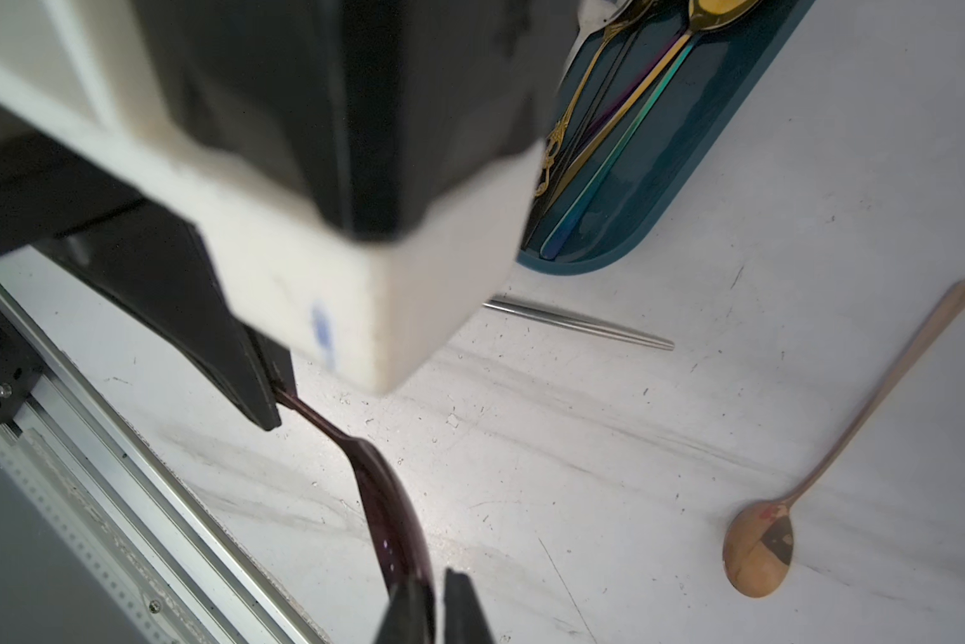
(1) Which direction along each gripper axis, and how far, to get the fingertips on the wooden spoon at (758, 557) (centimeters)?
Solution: 19.0 cm to the right, then 12.1 cm down, then 11.3 cm forward
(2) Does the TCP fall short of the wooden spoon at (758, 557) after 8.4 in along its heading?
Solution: No
